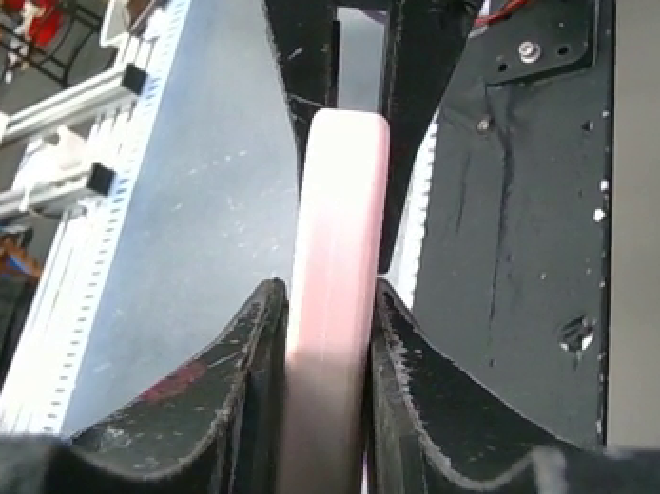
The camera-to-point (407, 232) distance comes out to 46.7 cm.
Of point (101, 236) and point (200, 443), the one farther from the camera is point (101, 236).
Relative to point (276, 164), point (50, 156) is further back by 26.7 cm.
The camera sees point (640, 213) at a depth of 37.6 cm.
